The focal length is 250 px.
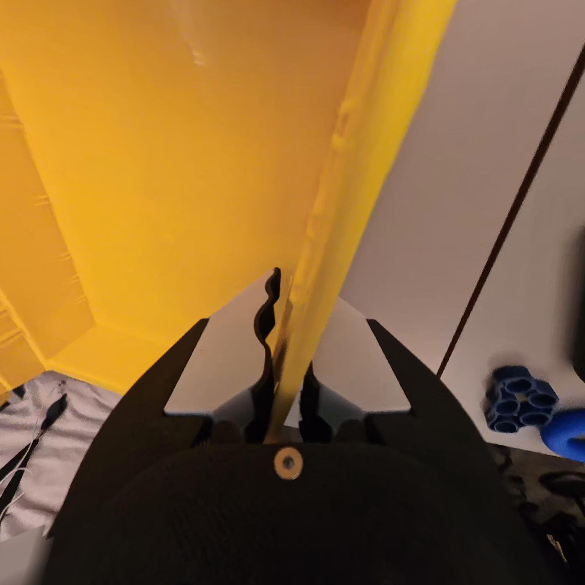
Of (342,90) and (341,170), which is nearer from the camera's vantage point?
(341,170)

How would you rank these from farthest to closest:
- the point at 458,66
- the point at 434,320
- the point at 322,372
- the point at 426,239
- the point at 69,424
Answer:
the point at 69,424 → the point at 434,320 → the point at 426,239 → the point at 458,66 → the point at 322,372

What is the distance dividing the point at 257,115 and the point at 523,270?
0.619 ft

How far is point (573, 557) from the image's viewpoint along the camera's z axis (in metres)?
1.327

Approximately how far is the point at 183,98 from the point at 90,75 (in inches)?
1.97

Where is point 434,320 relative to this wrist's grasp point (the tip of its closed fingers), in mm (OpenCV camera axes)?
(98, 33, 14)

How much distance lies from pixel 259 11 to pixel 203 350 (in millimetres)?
134

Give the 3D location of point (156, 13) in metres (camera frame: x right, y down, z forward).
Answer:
(-0.059, -0.120, 0.106)

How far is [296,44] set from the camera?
0.101m

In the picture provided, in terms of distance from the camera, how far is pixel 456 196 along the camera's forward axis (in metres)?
0.123

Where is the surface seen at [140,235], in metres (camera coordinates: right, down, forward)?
(-0.105, -0.039, 0.171)

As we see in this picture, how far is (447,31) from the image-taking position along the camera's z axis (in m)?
0.094

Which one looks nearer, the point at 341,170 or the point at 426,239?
the point at 341,170

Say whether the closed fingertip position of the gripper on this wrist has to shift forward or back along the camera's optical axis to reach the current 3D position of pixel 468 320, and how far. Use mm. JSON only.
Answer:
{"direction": "forward", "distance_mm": 41}

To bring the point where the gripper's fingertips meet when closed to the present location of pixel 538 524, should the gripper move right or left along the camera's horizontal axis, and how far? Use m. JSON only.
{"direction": "right", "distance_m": 1.439}

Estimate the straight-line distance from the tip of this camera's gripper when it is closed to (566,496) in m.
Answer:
2.190

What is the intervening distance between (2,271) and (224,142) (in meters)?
0.171

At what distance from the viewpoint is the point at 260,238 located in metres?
0.154

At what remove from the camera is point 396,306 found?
0.555 ft

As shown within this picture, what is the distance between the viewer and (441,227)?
0.133 metres

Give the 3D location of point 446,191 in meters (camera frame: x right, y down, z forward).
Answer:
(0.077, -0.051, 0.123)

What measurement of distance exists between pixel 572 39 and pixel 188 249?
0.653ft

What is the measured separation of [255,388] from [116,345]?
216 millimetres

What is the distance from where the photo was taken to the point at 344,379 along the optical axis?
2.83 inches

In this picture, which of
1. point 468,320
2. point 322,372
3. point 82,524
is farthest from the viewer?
point 468,320

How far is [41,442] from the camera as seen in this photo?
417 mm

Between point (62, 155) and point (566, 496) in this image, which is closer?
point (62, 155)
